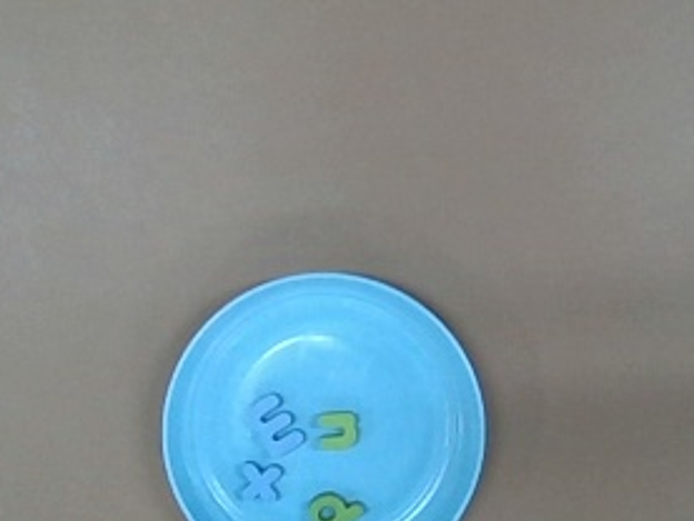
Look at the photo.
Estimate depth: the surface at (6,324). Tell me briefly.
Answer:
24.6 in.
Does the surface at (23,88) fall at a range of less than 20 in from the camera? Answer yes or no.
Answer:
no
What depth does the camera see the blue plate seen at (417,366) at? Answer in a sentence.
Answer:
Its depth is about 24.5 in.
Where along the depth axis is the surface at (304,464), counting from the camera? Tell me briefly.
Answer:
24.5 in, roughly.
